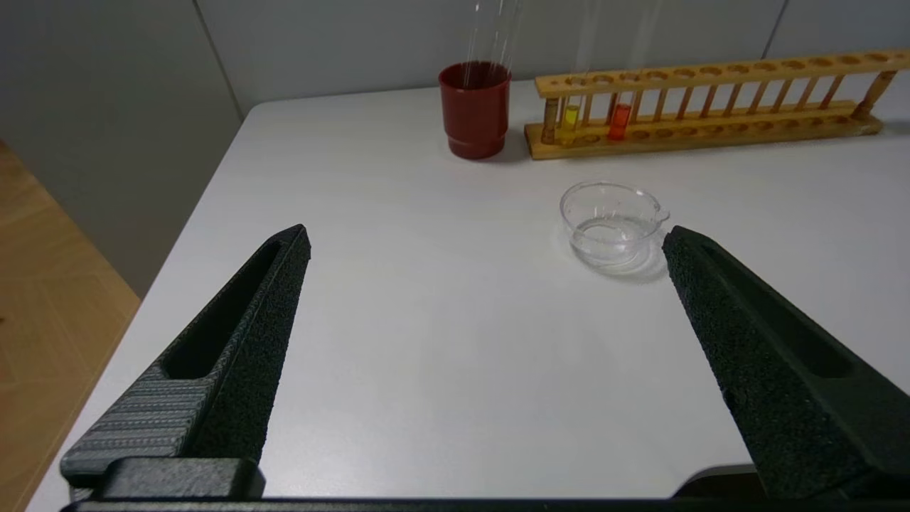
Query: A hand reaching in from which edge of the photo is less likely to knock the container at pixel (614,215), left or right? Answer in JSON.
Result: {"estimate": "left"}
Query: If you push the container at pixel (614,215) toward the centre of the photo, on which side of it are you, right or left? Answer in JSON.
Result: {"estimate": "right"}
